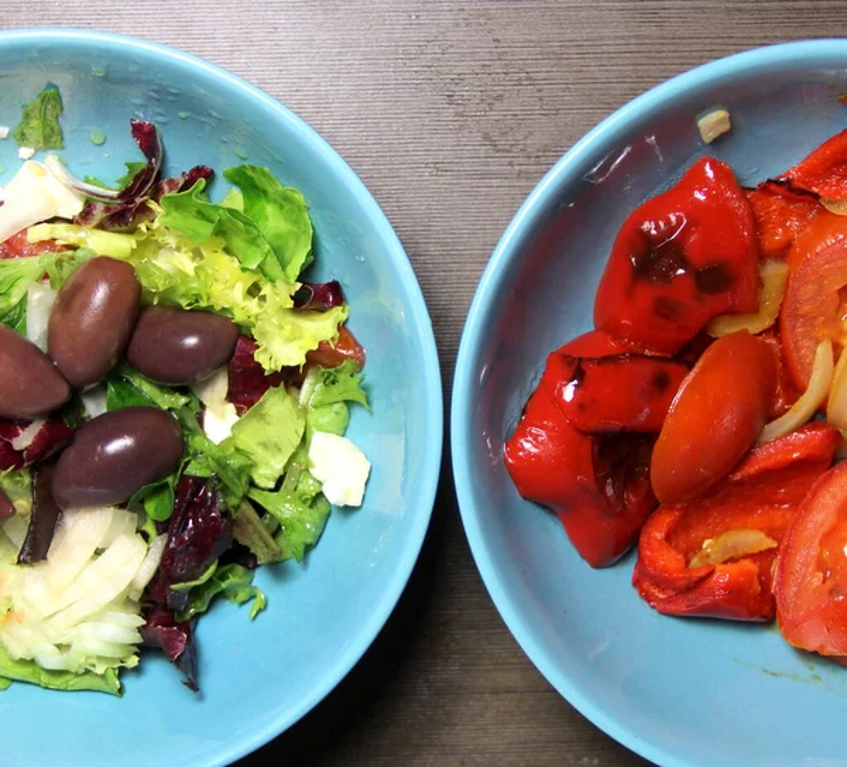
1. What is the direct line distance between the sliced white onion at [808, 396] and the spot at [744, 627]?
1) 5.8 cm
2) 4.1 cm
1)
2. distance camera the frilly lettuce at [212, 287]
1) 16.7 cm
2) 28.8 cm
3) 9.7 cm
2)
3. Is the purple radicchio leaf at [191, 540] less than 20 cm from the camera?
1) No
2) Yes
1)
4. camera to the kalamata olive at [93, 319] distance pls
1) 17.2 cm
2) 42.1 cm
3) 26.9 cm
4) 65.9 cm
3)
5. Under 10 cm from the camera, the sliced white onion at [808, 396]?
1) No
2) Yes
1)
6. From this vantage point, how far off is the spot at [597, 147]?
1) 14.1 cm
2) 27.2 cm
3) 7.4 cm
4) 3.8 cm
2)
7. Give me the depth of the spot at [744, 627].
1) 14.7 cm
2) 29.5 cm
3) 59.1 cm
4) 7.4 cm
2)
